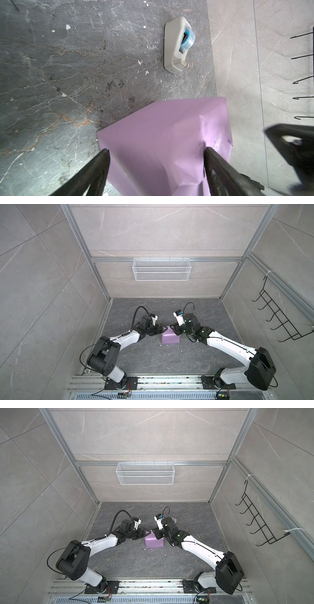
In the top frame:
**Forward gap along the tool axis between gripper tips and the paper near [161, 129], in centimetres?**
1.4 centimetres

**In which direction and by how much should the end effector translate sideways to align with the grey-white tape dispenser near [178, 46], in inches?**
2.2 inches right

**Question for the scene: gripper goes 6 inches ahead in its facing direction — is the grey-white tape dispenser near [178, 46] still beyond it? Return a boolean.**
true

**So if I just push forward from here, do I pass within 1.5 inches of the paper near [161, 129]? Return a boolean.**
true

